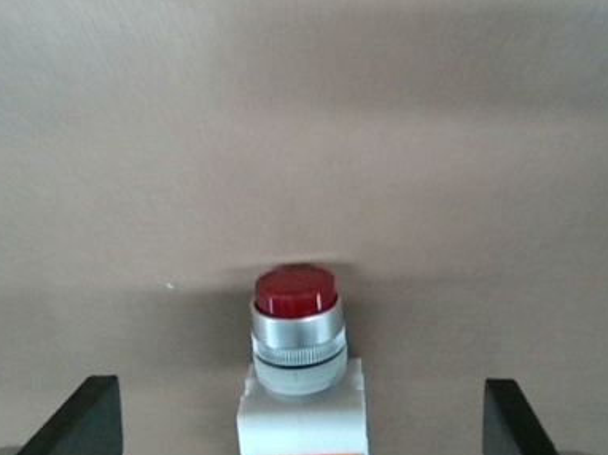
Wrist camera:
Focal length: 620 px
Question: whether point (26, 11) is farther from the viewer than point (150, 315)
Answer: No

Question: how far is it point (263, 433) to the button at pixel (301, 404)
[centimeters] Number only.
Answer: 1.3

Question: Distance of point (263, 433) from the lens? [centimeters] Number only.
Answer: 18.1

Question: Report the point-to-point distance between point (454, 113) and point (40, 62). [centimeters] Number only.
Answer: 12.1

